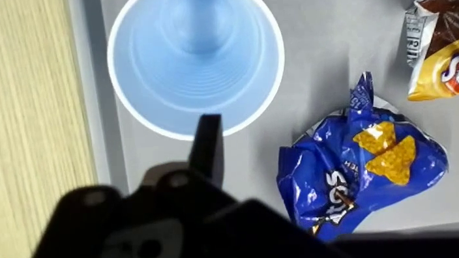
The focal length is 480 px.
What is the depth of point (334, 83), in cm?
39.3
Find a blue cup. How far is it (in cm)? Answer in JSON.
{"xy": [195, 44], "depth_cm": 37.0}
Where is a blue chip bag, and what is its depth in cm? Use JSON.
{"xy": [349, 169], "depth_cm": 36.4}
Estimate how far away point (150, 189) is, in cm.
11.4
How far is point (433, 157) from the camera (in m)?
0.376
